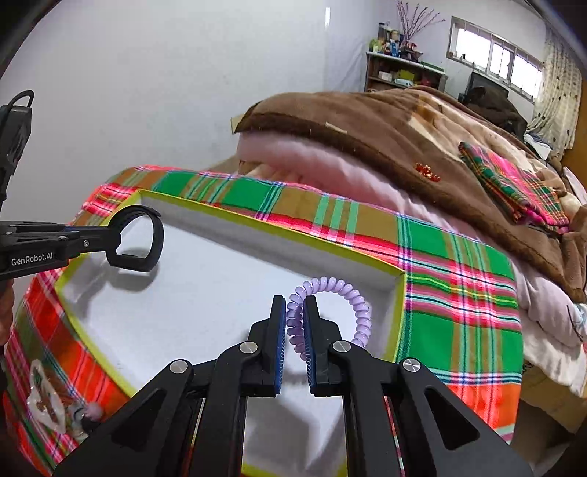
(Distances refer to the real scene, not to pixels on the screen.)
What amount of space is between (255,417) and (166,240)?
0.583ft

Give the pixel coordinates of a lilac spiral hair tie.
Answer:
(352,297)

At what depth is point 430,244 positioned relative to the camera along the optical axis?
19.4 centimetres

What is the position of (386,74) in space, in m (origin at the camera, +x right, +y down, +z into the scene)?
(0.865, -1.569, 1.488)

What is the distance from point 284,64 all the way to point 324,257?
1.310m

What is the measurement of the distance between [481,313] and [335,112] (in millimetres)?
391

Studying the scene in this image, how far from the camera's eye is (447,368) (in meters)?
0.121

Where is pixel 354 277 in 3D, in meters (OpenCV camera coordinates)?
(0.046, 0.023, 0.160)

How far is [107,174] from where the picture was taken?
63.3cm

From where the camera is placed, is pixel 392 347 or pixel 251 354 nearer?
pixel 251 354

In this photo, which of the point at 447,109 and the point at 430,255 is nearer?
the point at 430,255

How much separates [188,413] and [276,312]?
58 mm

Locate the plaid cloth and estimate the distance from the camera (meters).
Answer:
[459, 294], 0.160 meters

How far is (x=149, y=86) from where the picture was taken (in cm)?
56.9

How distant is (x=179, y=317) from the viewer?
0.152 metres

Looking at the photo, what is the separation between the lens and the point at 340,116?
0.358 meters

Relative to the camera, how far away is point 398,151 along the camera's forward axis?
0.353 meters

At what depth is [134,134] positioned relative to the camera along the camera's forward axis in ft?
2.117

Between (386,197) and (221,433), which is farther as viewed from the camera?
(386,197)
